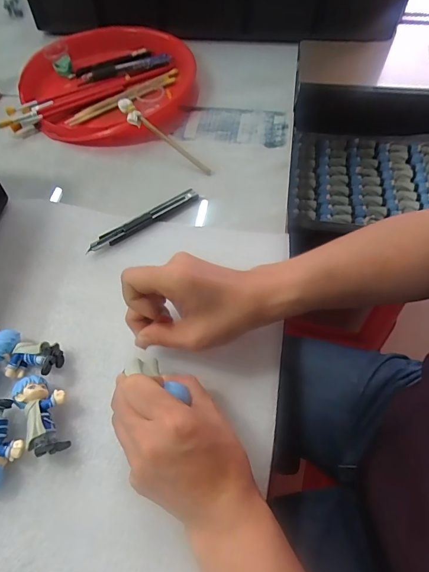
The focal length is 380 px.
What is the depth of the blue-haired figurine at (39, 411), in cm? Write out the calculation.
Opposite edges: (31, 374), (54, 453)
Real size ≈ 6.4 cm
Size in the image = √((54 - 31)² + (453 - 374)²) = 82 px
Distance from the camera = focal length × real size / size in the image = 380 × 6.4 / 82 = 29.7 cm
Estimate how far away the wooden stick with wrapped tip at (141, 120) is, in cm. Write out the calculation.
Opposite edges: (120, 99), (207, 175)
Real size ≈ 14.2 cm
Size in the image = √((207 - 120)² + (175 - 99)²) = 116 px
Distance from the camera = focal length × real size / size in the image = 380 × 14.2 / 116 = 46.5 cm
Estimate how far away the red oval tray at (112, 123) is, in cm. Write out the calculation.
Opposite edges: (18, 86), (197, 86)
Real size ≈ 25.7 cm
Size in the image = 197 - 18 = 179 px
Distance from the camera = focal length × real size / size in the image = 380 × 25.7 / 179 = 54.6 cm
